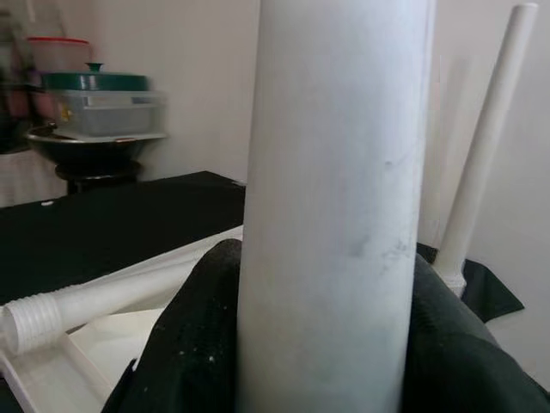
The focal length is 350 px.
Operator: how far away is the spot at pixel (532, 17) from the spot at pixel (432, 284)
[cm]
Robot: ~59.8 cm
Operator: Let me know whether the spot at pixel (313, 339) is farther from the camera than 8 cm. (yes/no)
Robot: no
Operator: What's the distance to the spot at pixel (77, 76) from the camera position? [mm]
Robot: Looks like 898 mm.
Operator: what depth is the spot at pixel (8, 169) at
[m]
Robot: It's roughly 1.015 m from the lens.
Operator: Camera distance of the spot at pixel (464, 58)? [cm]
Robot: About 62.4 cm from the camera.
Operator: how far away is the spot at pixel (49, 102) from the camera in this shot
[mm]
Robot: 1051 mm, roughly.
